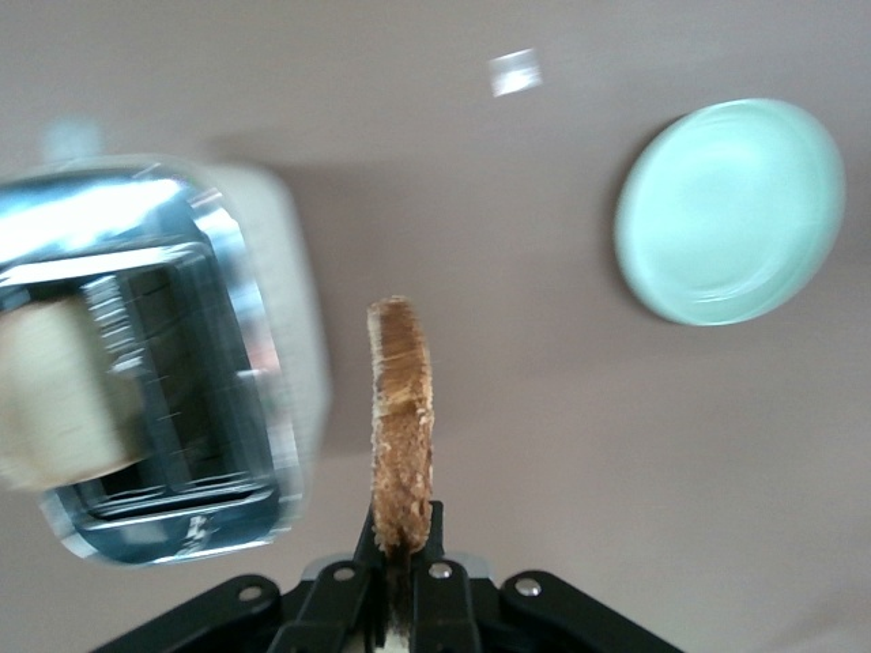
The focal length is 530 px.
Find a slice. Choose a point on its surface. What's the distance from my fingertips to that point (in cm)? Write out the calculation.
Where the fingertips would meet: pixel (406, 531), depth: about 16.4 cm
Slice: pixel (400, 408), depth: about 13.5 cm
Ahead = object depth - fingertip depth = 13.5 - 16.4 = -2.9 cm
Right of the fingertips: about 0.0 cm
Down from the fingertips: about -4.3 cm
Total distance = sqrt(ahead^2 + right^2 + down^2) = sqrt((-2.9)^2 + 0.0^2 + (-4.3)^2) = 5.2 cm
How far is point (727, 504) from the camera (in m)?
0.596
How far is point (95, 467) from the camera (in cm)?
29.9
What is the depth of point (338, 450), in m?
0.531
